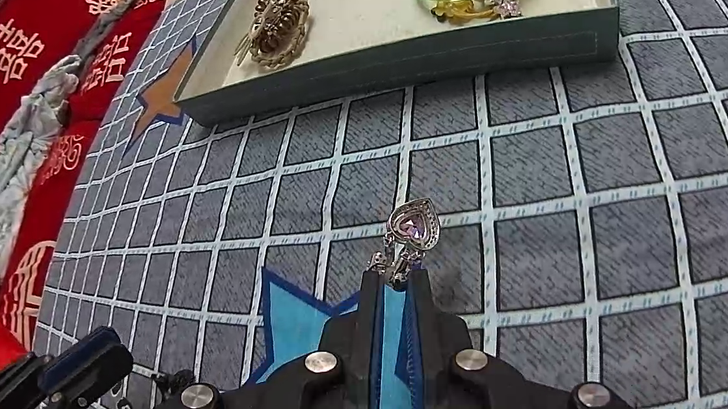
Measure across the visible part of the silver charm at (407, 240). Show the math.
Actual span ≈ 1.7 cm
Endpoints: (387, 225), (425, 253)
Span in pixels = √((425 − 387)² + (253 − 225)²) = 47 px
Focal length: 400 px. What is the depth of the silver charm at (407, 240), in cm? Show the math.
Depth = focal length × actual span ÷ span in pixels = 400 × 1.7 ÷ 47 = 14.5 cm
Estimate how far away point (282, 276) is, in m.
0.194
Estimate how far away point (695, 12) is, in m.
0.161
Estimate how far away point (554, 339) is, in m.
0.130
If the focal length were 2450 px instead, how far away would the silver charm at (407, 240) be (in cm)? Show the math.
Depth = focal length × actual span ÷ span in pixels = 2450 × 1.7 ÷ 47 = 88.6 cm
